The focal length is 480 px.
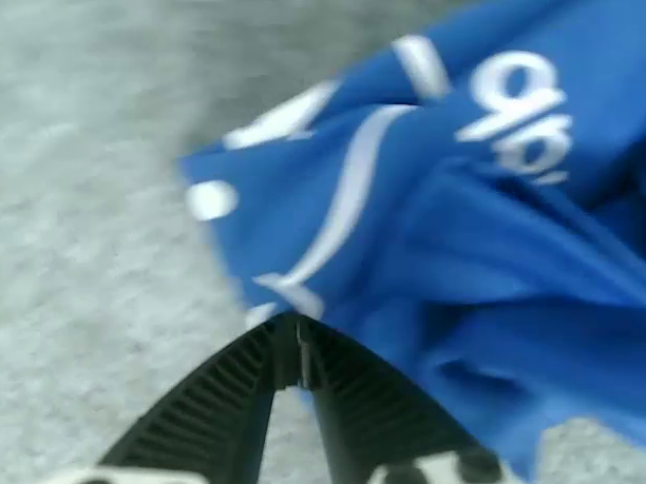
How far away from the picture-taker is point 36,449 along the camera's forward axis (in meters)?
0.17

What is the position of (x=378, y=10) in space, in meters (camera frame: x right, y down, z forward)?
(0.014, -0.060, 0.124)

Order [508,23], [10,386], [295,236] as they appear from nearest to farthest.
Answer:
1. [508,23]
2. [295,236]
3. [10,386]

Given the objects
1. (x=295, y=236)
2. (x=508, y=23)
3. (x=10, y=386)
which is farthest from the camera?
(x=10, y=386)

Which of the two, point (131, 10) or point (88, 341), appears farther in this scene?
point (88, 341)

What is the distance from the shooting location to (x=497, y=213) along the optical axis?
0.430ft

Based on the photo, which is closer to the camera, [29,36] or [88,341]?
[29,36]

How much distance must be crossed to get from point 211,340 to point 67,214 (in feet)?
0.19

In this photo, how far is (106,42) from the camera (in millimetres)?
126

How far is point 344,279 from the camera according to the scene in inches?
5.57

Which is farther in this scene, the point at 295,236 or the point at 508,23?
the point at 295,236

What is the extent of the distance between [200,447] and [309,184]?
2.92 inches

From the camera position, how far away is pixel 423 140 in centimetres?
12.8

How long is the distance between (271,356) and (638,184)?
0.11 meters

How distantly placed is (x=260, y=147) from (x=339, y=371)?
63 millimetres

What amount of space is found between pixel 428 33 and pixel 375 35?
14mm

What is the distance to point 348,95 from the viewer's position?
0.12 m

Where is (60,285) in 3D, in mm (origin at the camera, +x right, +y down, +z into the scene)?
(-82, 14, 150)

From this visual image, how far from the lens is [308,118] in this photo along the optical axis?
12.8 cm

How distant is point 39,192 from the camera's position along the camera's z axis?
140mm

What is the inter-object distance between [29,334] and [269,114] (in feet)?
0.35

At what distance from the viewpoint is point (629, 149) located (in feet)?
0.43

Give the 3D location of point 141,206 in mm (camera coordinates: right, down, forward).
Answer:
(-54, -11, 142)
